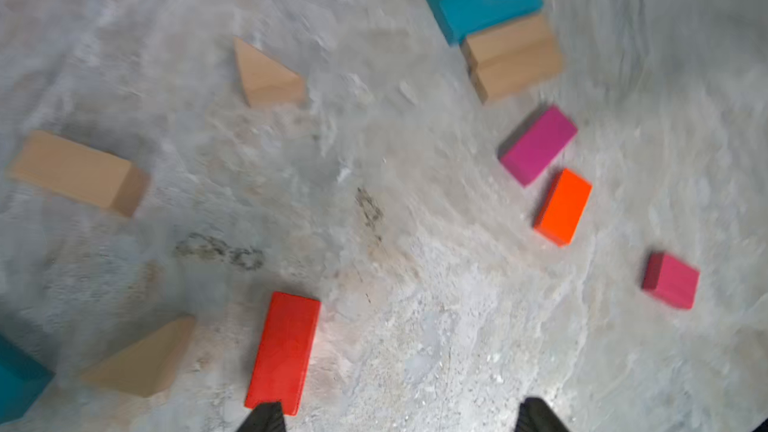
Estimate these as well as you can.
> Could you tell me how far to the left or right the pink-red block seen at [669, 275] is from the fingers (metres)?
right 0.197
> After a 0.1 metres push forward along its pointing axis, is the end effector still shy of the pink-red block seen at [669, 275]? Reply YES or NO.
YES.
> if the hand moves 0.13 metres straight ahead, does it still fall short of the small orange block seen at [558, 221]
Reply YES or NO.
YES.
> What side-to-side motion aligns the claw with the small orange block seen at [558, 221] (metres)?
right 0.116
